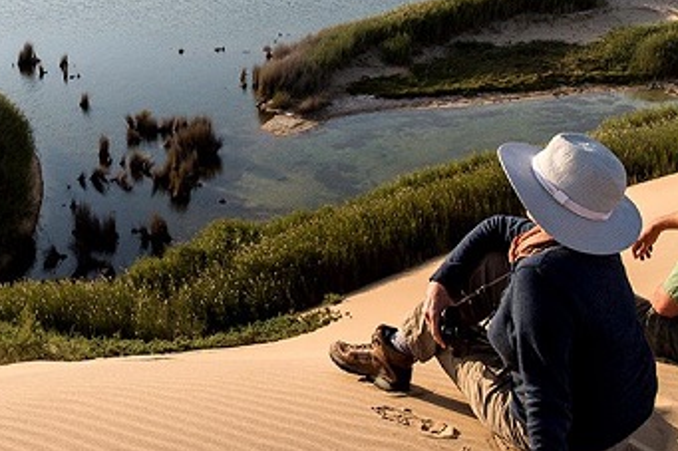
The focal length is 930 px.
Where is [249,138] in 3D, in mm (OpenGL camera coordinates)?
(-1640, 1601, -17096)

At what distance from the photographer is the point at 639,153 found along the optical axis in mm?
12344

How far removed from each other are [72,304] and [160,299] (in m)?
0.91

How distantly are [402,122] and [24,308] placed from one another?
10.1 meters

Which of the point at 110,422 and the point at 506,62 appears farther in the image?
the point at 506,62

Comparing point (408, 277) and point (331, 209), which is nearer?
point (408, 277)

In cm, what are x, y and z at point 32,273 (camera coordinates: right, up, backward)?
(-421, -69, -1252)

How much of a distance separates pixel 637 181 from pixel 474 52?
988 cm

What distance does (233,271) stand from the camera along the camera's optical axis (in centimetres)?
996

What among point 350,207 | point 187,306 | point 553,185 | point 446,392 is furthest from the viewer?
point 350,207

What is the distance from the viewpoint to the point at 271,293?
9.74 metres

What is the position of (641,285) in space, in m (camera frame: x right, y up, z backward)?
(2.31, -0.43, -8.01)

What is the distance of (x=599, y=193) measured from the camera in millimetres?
4055

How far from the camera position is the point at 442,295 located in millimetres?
4879

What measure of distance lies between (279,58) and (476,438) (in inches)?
613

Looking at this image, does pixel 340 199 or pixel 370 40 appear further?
pixel 370 40

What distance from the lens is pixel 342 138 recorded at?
17.0 m

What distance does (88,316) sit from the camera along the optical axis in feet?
30.4

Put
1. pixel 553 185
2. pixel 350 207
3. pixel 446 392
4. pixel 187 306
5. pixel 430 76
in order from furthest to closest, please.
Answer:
pixel 430 76
pixel 350 207
pixel 187 306
pixel 446 392
pixel 553 185

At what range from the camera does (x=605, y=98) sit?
18.9 m

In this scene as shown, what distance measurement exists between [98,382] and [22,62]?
16.0m

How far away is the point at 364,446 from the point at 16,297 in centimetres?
585

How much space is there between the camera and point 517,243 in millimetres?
4455
